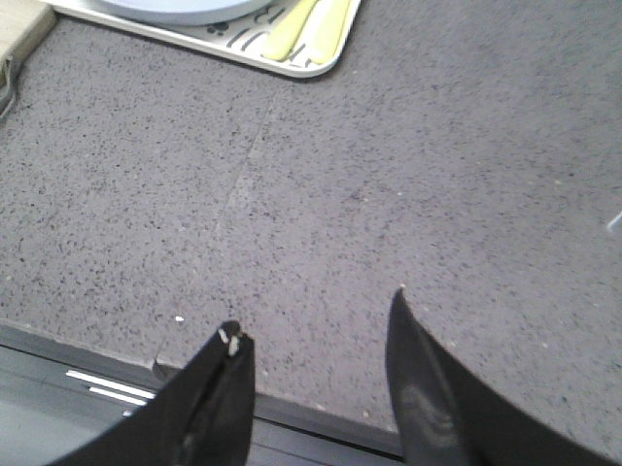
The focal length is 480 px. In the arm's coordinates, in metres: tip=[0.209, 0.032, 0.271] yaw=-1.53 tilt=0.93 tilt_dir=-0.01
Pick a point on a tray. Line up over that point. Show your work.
Tray: pixel (236, 39)
Where the gripper would land: (299, 450)
Error right in the image: about -0.053 m
Error up in the image: about 0.308 m
Image right, in the arm's axes = (cos(yaw), sin(yaw)) = (cos(-1.53), sin(-1.53)) = (0.041, -0.999)
Image up, in the arm's axes = (-sin(yaw), cos(yaw)) = (0.999, 0.041)
Move = error right * image right + error up * image up = -0.053 * (0.041, -0.999) + 0.308 * (0.999, 0.041) = (0.306, 0.066) m
Target = tip + move = (0.209, 0.032) + (0.306, 0.066) = (0.515, 0.098) m
Length of the move = sqrt(0.306^2 + 0.066^2) = 0.313 m
Already lined up (within 0.02 m)? 0.313 >= 0.02, so no
